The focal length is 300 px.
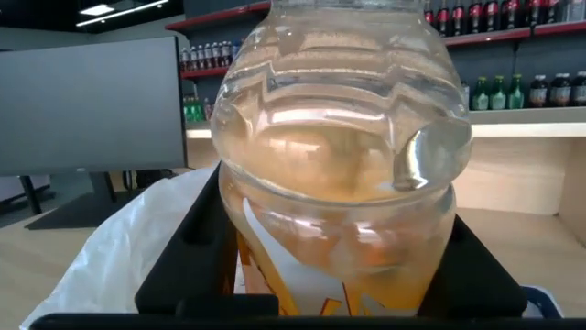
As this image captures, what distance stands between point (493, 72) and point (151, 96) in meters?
1.828

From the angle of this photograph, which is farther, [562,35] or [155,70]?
[562,35]

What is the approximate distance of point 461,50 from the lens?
170.4 centimetres

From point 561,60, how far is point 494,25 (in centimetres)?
40.0

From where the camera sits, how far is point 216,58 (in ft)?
6.733

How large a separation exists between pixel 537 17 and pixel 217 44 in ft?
5.893

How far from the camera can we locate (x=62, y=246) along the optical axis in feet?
1.942

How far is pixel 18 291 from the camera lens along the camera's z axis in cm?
45.2

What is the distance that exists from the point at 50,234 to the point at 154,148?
290 millimetres

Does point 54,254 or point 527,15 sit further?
point 527,15

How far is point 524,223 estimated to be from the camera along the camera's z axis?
515 millimetres

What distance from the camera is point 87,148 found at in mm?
639

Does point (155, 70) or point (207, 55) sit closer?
point (155, 70)

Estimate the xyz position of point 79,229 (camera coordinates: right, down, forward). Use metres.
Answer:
(-0.474, 0.143, 0.665)

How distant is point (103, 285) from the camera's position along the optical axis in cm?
22.2

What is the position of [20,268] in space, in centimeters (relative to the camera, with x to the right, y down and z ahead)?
(-47.0, 17.8, 51.9)

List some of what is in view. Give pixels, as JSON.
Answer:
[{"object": "bottle", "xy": [339, 174]}]

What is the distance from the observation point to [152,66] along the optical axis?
609 mm
